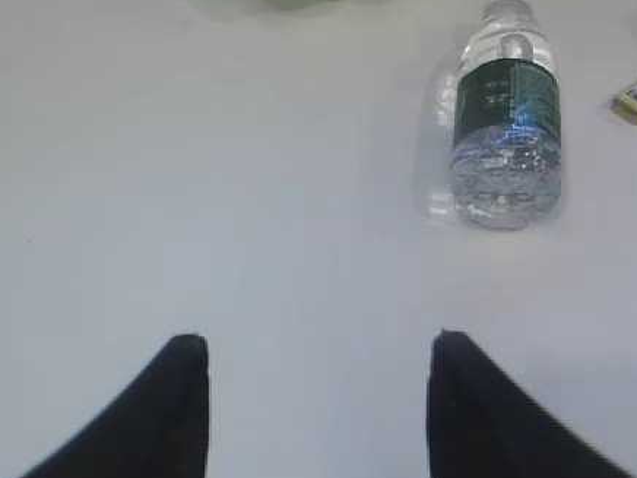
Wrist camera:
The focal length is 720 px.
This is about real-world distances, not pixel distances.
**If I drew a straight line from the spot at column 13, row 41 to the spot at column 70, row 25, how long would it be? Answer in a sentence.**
I get 0.04 m.

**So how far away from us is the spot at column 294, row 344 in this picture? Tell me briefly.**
Maybe 0.38 m.

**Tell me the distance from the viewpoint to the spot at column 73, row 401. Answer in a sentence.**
That's 0.37 m.

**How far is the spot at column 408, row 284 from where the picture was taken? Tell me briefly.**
Around 0.40 m.

